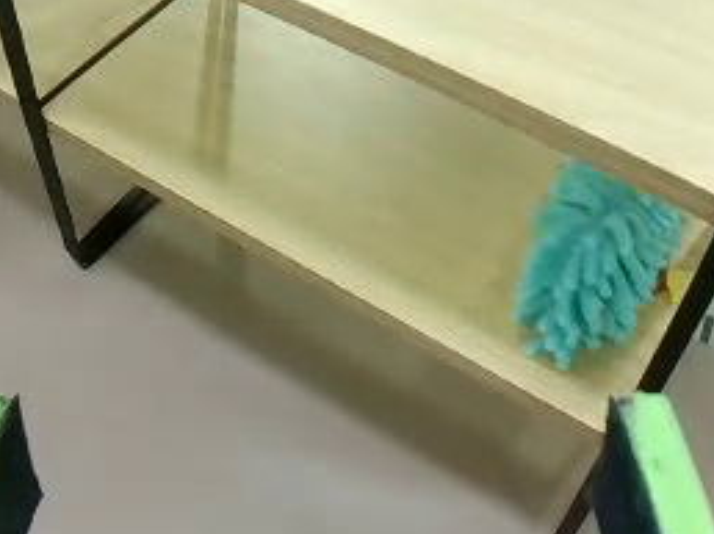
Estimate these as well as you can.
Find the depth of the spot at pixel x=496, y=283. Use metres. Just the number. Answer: 0.538
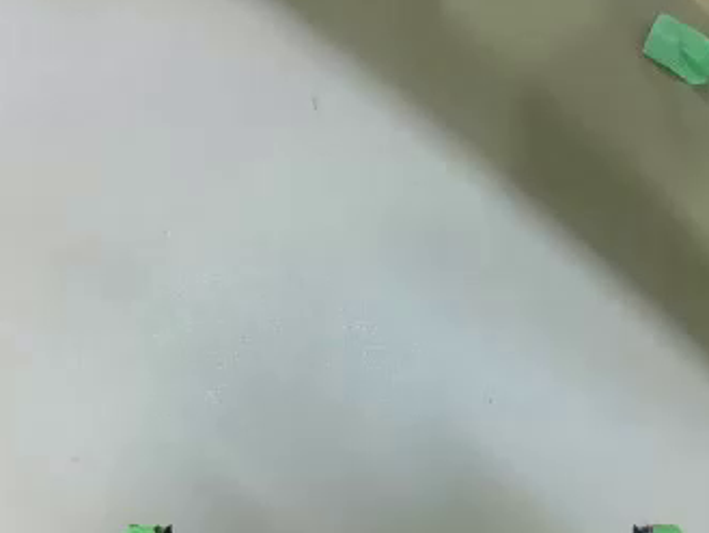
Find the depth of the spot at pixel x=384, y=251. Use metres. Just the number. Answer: 0.254
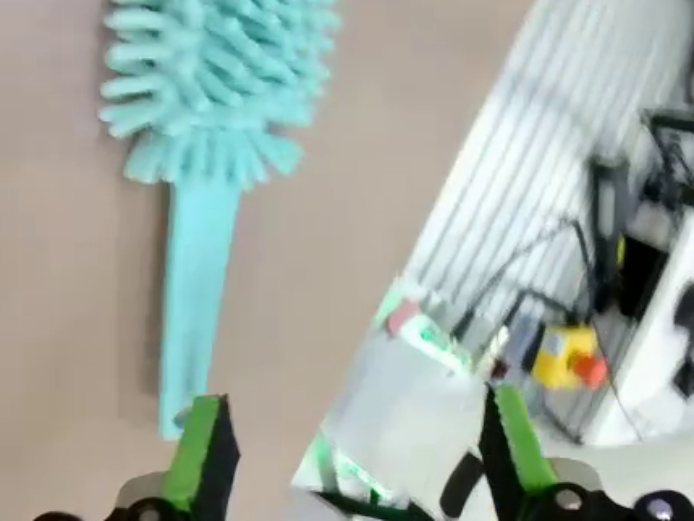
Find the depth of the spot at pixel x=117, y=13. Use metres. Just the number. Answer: 0.214
